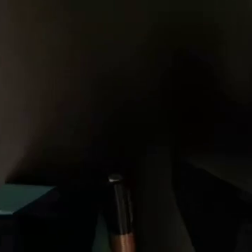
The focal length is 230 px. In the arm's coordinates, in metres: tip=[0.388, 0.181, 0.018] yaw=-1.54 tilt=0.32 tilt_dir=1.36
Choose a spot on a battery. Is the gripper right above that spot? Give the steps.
Battery: pixel (118, 209)
Going straight down, the gripper lands at: (140, 158)
Offset right in the image ≈ -0.011 m
Offset up in the image ≈ -0.031 m
Image right, in the arm's axes = (cos(yaw), sin(yaw)) = (cos(-1.54), sin(-1.54)) = (0.031, -1.000)
Image up, in the arm's axes = (-sin(yaw), cos(yaw)) = (1.000, 0.031)
Move = offset right × image right + offset up × image up = -0.011 × (0.031, -1.000) + (-0.031) × (1.000, 0.031) = (-0.031, 0.010) m
Target = tip + move = (0.388, 0.181) + (-0.031, 0.010) = (0.357, 0.191) m
Length of the move = √((-0.031)² + 0.010²) = 0.033 m
Lined up (within 0.02 m)? 0.033 ≥ 0.02, so no
